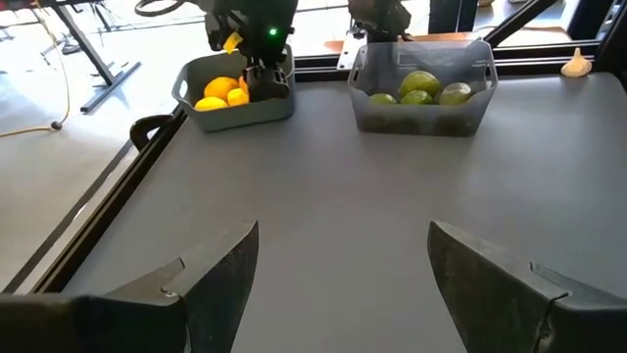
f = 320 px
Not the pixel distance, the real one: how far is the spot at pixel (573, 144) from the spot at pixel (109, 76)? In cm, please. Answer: about 321.8 cm
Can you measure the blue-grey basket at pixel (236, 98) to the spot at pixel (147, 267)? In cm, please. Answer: about 29.4 cm
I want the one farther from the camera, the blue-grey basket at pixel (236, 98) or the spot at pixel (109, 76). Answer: the spot at pixel (109, 76)
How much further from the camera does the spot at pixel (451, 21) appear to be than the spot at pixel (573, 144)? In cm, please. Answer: about 39.9 cm
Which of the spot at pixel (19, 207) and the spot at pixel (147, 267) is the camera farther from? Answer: the spot at pixel (19, 207)
